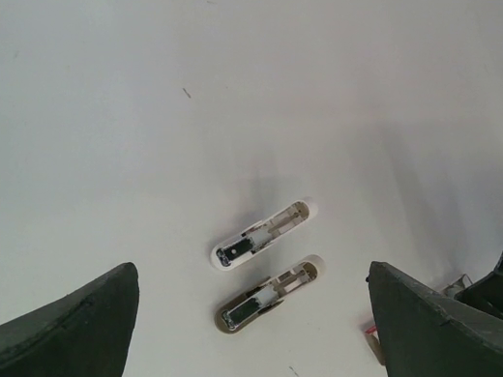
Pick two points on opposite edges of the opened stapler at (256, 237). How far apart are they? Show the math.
Physical size ≈ 11.1 cm
Endpoints: (211, 264), (314, 205)
Apparent size = √((314 - 211)² + (264 - 205)²) = 119 px
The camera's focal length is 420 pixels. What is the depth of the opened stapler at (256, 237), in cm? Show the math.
Depth = focal length × physical size / apparent size = 420 × 11.1 / 119 = 39.2 cm
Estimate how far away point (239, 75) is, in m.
0.469
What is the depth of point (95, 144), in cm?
39.6
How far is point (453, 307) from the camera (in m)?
0.099
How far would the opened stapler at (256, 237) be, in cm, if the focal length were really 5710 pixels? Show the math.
Depth = focal length × physical size / apparent size = 5710 × 11.1 / 119 = 532.6 cm
